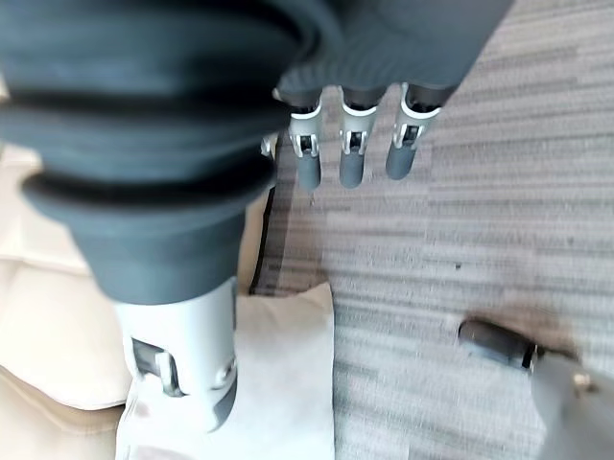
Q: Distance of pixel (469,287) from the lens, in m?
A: The depth is 0.593 m.
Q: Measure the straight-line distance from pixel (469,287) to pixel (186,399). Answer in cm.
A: Roughly 59.9 cm.
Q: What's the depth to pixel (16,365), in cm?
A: I'd estimate 56.0 cm.
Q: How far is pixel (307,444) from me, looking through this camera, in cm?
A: Somewhere near 54.4 cm.
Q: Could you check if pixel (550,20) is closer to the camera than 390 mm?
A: No.
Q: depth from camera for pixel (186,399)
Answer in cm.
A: 14.0 cm or so.
